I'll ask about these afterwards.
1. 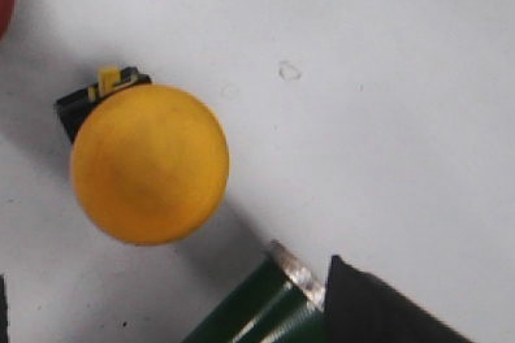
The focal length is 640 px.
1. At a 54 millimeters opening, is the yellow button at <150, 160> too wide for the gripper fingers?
No.
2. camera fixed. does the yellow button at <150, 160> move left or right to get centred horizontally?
Right.
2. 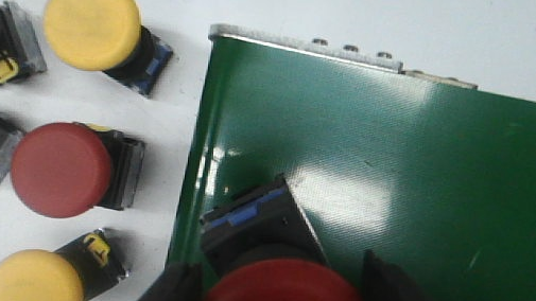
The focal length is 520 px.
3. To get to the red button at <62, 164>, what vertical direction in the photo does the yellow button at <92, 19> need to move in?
Down.
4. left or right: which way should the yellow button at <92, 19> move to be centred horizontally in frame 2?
Right.
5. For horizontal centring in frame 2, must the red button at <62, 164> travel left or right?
Right.
